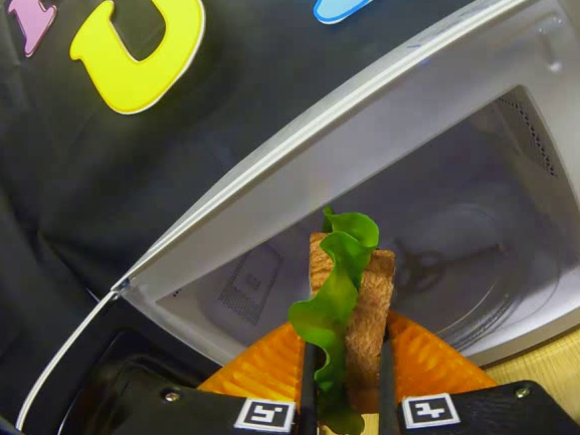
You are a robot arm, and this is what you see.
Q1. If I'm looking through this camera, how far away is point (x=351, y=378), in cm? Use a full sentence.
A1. Along the camera's viewing axis, point (x=351, y=378) is 10.4 centimeters out.

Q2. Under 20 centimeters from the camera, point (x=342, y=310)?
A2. Yep

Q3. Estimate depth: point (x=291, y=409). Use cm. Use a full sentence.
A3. The distance between the lens and point (x=291, y=409) is 7.1 centimeters.

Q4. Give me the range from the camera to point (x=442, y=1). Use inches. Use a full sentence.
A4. Looking through the camera, point (x=442, y=1) is about 12.0 inches away.

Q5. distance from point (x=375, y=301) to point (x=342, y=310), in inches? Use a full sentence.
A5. Measured point to point, point (x=375, y=301) and point (x=342, y=310) are 0.5 inches apart.

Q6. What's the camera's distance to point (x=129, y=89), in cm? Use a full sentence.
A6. In camera coordinates, point (x=129, y=89) has a depth of 47.5 centimeters.

